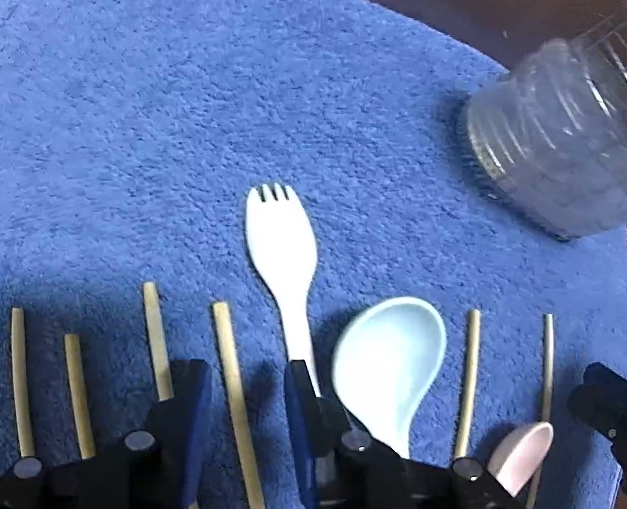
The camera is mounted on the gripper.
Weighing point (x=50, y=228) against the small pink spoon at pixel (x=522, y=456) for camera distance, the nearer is point (x=50, y=228).
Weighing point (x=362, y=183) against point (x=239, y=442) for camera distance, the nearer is point (x=239, y=442).
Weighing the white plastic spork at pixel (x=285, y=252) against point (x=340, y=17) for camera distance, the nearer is the white plastic spork at pixel (x=285, y=252).
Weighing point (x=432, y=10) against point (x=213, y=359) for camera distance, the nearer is point (x=213, y=359).
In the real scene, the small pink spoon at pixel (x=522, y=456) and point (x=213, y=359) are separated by 0.169 m, point to point.
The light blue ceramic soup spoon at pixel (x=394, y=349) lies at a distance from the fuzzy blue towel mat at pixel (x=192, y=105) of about 0.133 m.
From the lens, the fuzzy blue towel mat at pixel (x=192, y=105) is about 0.150 m away.
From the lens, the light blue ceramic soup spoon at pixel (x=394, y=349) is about 0.140 m away.
